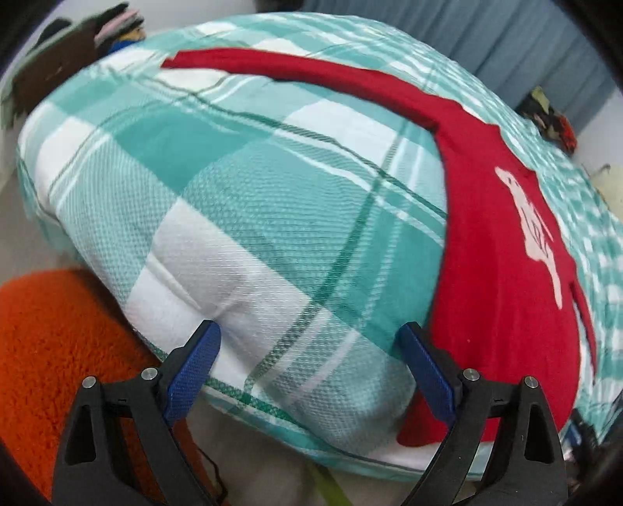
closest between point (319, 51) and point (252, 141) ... point (252, 141)
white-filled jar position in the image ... can't see any white-filled jar
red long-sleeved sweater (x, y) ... (502, 273)
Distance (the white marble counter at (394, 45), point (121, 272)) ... not visible
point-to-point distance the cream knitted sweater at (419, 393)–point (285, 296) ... not found
